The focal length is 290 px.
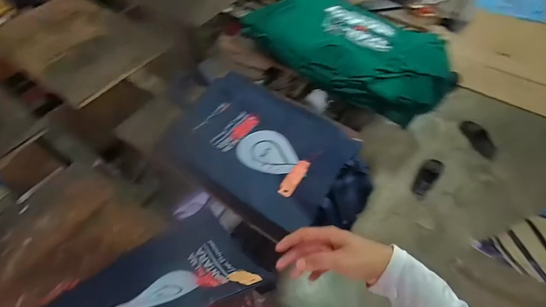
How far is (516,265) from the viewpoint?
47.25 inches

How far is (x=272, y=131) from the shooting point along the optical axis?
0.794m

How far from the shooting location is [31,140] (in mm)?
828

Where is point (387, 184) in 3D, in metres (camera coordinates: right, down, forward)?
(0.740, 0.198, 1.852)

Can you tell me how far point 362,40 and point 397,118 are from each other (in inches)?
11.66

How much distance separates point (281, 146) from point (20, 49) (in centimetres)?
102.3

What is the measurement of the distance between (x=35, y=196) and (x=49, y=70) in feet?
1.844

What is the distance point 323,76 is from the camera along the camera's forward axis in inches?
34.79

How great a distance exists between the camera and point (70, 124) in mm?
1267

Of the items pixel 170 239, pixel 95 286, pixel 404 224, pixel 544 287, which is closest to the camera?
pixel 95 286

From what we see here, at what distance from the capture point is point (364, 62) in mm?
893

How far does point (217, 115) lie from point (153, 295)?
1.580ft

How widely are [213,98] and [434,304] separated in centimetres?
71.4

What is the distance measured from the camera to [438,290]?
353mm

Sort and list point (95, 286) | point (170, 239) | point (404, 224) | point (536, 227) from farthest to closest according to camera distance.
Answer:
point (404, 224)
point (536, 227)
point (170, 239)
point (95, 286)

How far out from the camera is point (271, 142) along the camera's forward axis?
0.767m

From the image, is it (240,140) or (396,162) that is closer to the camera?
(240,140)

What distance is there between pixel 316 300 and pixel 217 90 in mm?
1116

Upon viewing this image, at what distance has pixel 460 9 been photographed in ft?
4.200

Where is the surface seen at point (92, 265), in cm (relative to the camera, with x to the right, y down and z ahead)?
(-38.0, 23.5, 60.6)

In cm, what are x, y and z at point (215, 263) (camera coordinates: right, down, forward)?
(-12.3, 23.4, 61.1)

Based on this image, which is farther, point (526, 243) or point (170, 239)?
point (526, 243)

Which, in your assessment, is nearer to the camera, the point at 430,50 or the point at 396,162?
the point at 430,50
